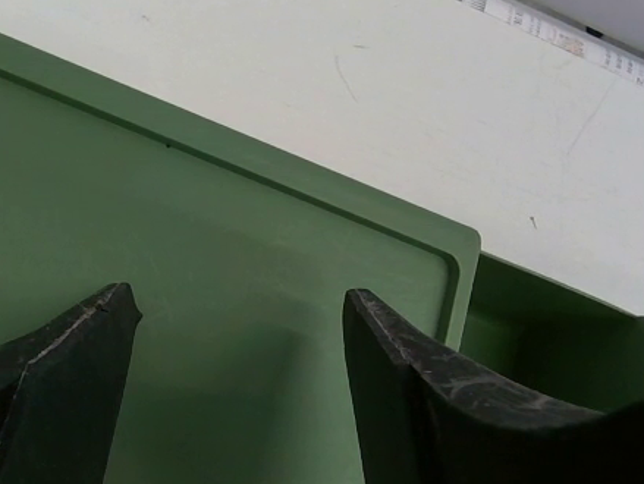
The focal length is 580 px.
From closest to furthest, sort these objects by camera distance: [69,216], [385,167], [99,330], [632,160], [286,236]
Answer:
[99,330] → [69,216] → [286,236] → [385,167] → [632,160]

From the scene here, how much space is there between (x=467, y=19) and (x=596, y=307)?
351 mm

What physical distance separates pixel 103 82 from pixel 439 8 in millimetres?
402

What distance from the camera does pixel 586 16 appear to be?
0.562 m

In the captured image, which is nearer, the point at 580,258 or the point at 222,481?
the point at 222,481

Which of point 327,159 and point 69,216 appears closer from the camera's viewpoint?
point 69,216

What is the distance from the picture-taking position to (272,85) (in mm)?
419

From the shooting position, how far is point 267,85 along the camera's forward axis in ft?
1.370

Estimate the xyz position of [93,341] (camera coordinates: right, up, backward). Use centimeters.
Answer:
(-4.7, -2.0, -11.4)

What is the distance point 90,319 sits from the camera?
114mm

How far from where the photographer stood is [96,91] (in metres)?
0.152

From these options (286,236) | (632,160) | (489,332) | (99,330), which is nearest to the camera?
(99,330)

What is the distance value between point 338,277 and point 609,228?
1.356 ft

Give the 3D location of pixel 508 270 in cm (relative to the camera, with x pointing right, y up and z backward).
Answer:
(6.6, -1.0, -21.5)

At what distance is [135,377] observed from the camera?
0.146 m

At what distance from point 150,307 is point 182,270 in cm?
1.3

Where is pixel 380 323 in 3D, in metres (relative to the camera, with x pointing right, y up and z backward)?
(0.011, -0.016, -0.116)

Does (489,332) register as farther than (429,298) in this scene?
Yes

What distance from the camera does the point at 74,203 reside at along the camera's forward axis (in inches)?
5.80

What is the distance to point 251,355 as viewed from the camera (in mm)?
158

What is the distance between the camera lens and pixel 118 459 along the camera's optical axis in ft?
0.463

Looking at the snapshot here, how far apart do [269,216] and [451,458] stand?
10.8 centimetres

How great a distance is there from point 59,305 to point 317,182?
8.0 centimetres
